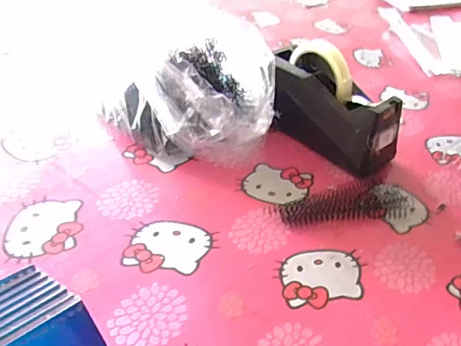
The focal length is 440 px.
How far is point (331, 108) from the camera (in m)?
0.539
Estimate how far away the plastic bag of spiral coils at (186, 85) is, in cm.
56.1
